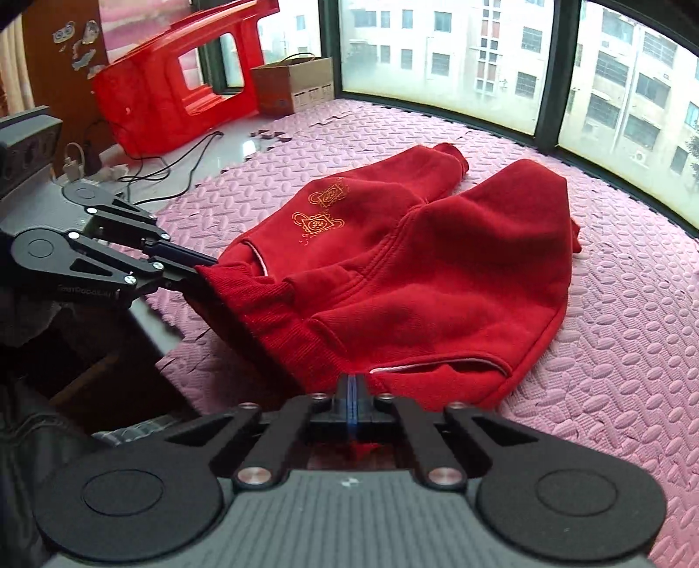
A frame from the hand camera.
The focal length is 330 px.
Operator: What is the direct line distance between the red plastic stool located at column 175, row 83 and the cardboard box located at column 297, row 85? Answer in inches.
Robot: 11.9 in
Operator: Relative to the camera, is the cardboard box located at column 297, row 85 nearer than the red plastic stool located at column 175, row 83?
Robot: No
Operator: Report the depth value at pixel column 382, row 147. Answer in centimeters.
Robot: 52.7 cm
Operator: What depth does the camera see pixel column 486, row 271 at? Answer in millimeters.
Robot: 265 mm
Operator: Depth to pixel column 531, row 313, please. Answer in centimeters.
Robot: 24.8 cm
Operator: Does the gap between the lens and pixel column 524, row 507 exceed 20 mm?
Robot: Yes
